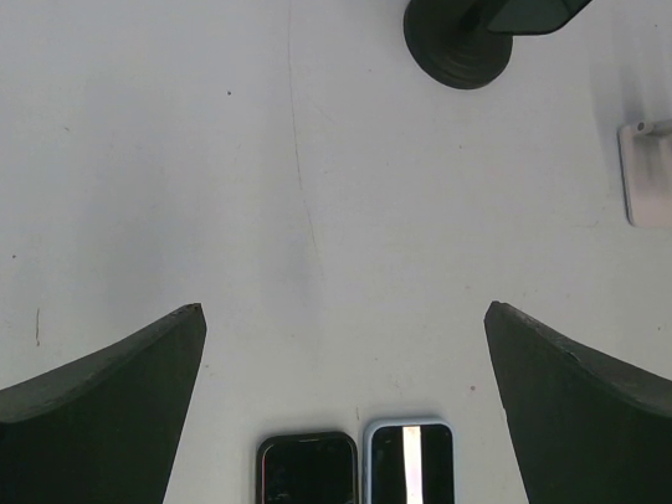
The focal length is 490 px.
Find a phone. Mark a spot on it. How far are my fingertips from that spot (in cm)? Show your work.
Where the fingertips would meet: at (343, 305), depth ≈ 14.9 cm
Phone: at (308, 484), depth ≈ 35.4 cm
Ahead = object depth - fingertip depth = 35.4 - 14.9 = 20.5 cm
Right of the fingertips ≈ -2.8 cm
Down from the fingertips ≈ 15.7 cm
Distance = √(ahead² + right² + down²) = √(20.5² + (-2.8)² + 15.7²) = 26.0 cm
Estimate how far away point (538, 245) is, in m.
0.459
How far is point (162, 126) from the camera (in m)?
0.377
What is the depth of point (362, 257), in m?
0.406
